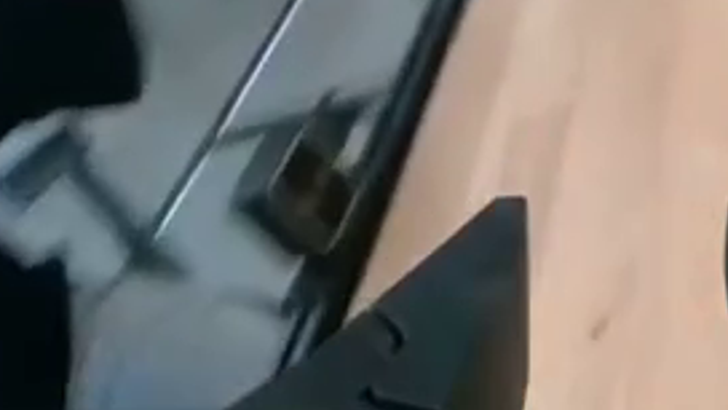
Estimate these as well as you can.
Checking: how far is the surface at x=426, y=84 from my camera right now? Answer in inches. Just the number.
19.0

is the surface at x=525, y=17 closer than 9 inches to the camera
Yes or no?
no

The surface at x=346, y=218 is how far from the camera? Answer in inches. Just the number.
16.1

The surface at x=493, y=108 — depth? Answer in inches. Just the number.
16.9

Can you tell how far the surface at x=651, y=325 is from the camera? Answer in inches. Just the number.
11.4

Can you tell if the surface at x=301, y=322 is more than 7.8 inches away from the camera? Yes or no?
yes

